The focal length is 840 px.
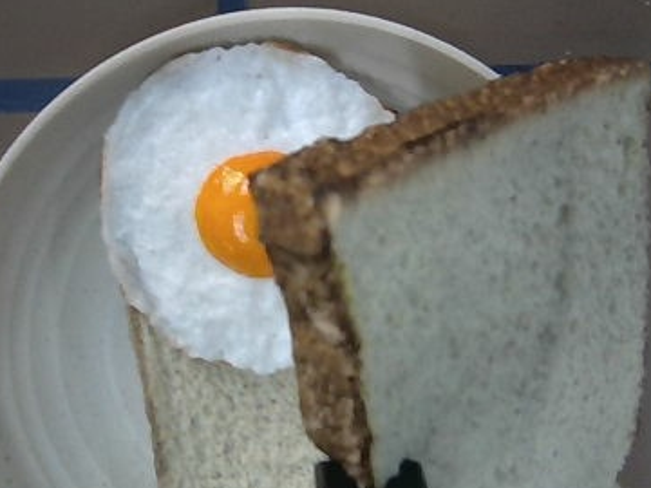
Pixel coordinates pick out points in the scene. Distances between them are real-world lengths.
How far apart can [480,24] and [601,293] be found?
0.320 feet

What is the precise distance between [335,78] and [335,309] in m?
0.097

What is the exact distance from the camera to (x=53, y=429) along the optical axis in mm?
224

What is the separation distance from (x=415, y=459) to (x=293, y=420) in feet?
0.234

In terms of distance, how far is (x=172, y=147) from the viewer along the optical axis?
0.207 m

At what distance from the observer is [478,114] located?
15.0 cm

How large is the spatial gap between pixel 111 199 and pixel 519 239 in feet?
0.339

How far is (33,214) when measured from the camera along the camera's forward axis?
0.207m

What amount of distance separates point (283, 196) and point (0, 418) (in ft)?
0.407

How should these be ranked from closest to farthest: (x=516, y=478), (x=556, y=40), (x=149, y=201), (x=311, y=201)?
(x=311, y=201) < (x=516, y=478) < (x=149, y=201) < (x=556, y=40)

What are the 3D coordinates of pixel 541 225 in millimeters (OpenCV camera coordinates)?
(41, -4, 162)

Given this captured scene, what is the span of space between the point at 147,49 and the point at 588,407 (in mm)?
130

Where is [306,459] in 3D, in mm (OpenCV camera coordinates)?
(-5, 58, 227)

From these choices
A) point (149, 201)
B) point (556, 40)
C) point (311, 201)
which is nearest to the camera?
point (311, 201)

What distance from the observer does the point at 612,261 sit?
180mm

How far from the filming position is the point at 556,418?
180 millimetres

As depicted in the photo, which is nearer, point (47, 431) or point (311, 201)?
point (311, 201)

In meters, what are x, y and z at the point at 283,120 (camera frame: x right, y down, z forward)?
(-0.011, -0.031, 0.211)

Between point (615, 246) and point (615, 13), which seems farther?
point (615, 13)

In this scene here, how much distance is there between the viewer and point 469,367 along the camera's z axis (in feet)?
0.514

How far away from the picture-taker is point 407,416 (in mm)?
147

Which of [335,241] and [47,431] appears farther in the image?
[47,431]

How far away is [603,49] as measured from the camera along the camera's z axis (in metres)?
0.249
